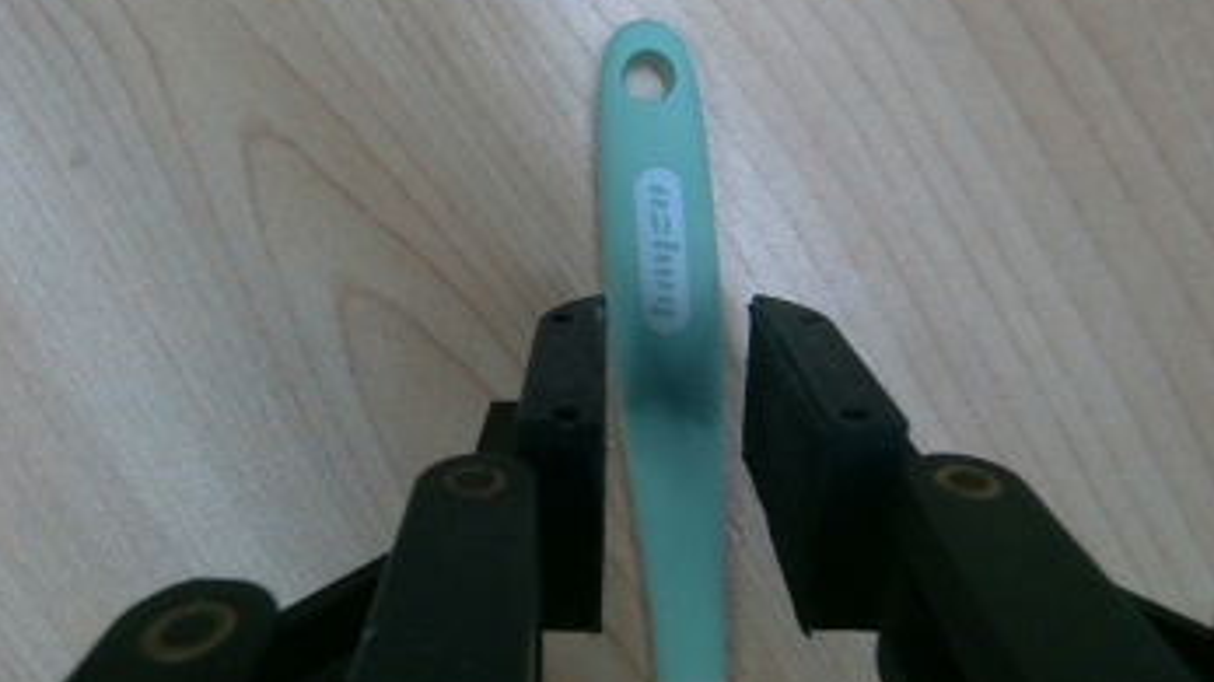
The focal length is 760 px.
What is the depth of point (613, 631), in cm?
12.6
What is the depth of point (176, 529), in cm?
12.1
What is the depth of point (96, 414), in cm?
11.9
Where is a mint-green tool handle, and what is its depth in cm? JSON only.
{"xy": [655, 152], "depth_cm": 11.4}
